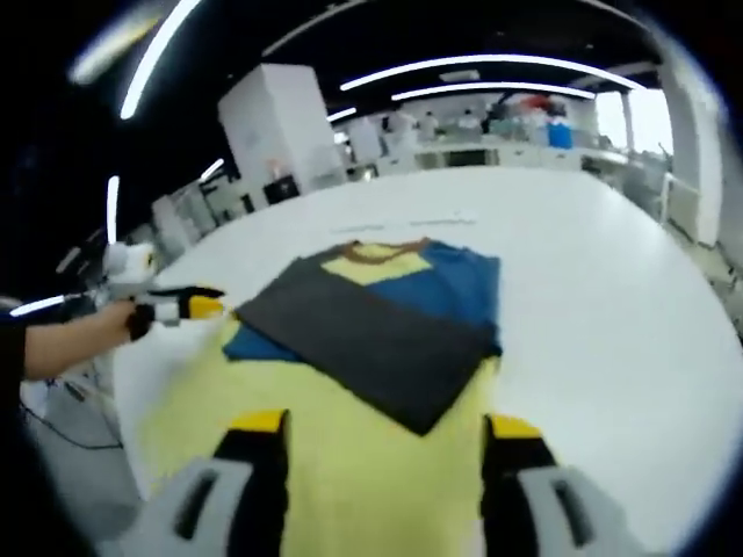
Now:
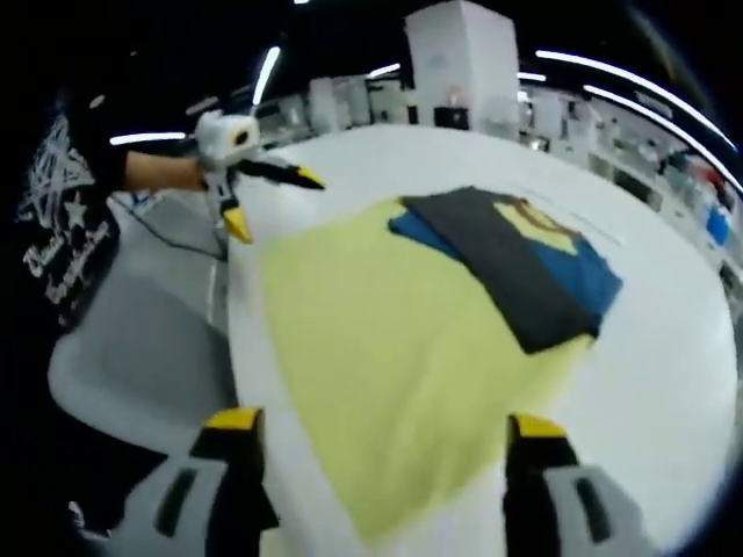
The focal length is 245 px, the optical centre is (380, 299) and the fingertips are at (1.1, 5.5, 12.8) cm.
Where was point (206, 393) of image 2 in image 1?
out of view
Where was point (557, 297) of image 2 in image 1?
[428, 338]
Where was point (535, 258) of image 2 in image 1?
[386, 302]
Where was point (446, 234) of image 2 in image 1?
[278, 338]
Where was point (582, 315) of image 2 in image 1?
[469, 337]
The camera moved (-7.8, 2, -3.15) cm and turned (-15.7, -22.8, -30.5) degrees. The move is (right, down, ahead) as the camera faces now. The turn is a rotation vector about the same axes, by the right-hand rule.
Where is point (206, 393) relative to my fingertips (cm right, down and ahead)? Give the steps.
In image 1: out of view, so can't triangulate
Depth by eye ≈ 15.8 cm
Right of the camera ≈ -14.9 cm
Down from the camera ≈ 8.1 cm
From the fingertips = (right, down, depth) - fingertips = (-14.9, 8.1, 15.8) - (1.1, 5.5, 12.8) = (-16.0, 2.6, 3.0) cm
Is that point where the fingertips would close? no
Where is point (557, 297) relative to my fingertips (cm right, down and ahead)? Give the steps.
In image 1: (428, 338)
Lens distortion: too large to triangulate
Depth by eye ≈ 19.8 cm
Right of the camera ≈ 17.7 cm
Down from the camera ≈ -0.2 cm
From the fingertips = (right, down, depth) - fingertips = (17.7, -0.2, 19.8) - (1.1, 5.5, 12.8) = (16.6, -5.7, 7.0) cm
Is that point where the fingertips would close? no
